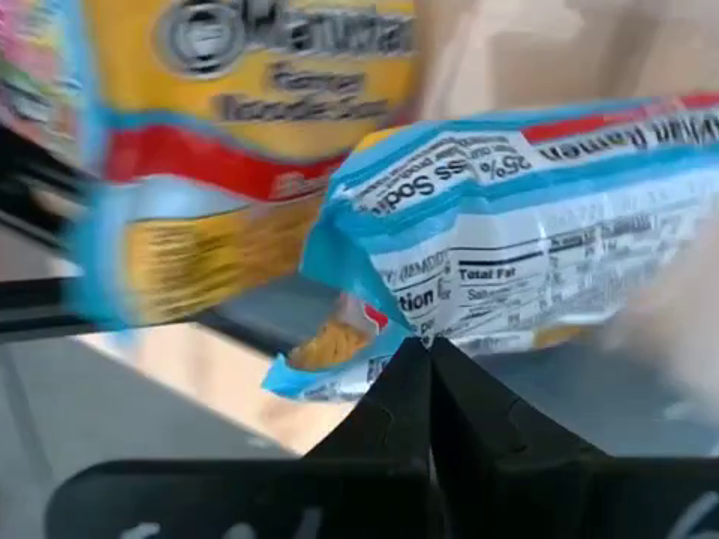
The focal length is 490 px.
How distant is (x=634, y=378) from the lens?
0.234 m

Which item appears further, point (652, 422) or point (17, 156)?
point (17, 156)

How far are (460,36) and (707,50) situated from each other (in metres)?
0.089

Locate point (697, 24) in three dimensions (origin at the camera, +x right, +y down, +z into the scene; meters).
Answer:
(0.117, -0.085, 0.161)

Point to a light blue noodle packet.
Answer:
[553, 225]

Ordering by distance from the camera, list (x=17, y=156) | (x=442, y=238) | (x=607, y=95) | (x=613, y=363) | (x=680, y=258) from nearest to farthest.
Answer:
(x=442, y=238), (x=607, y=95), (x=680, y=258), (x=613, y=363), (x=17, y=156)

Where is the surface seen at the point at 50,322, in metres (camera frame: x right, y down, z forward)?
(-0.146, 0.025, 0.235)

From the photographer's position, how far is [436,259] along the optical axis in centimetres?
10.7

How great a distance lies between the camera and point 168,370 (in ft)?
1.295

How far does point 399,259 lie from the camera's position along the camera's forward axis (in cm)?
10.4

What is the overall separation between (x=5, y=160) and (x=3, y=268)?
116mm

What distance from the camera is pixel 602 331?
229 millimetres

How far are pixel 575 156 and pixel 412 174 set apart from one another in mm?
44

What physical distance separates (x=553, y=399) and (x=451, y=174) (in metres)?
0.183

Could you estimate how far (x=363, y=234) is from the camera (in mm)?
102

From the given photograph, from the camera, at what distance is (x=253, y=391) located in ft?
1.170

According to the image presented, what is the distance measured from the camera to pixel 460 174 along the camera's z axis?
109 mm

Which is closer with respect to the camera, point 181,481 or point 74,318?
point 181,481
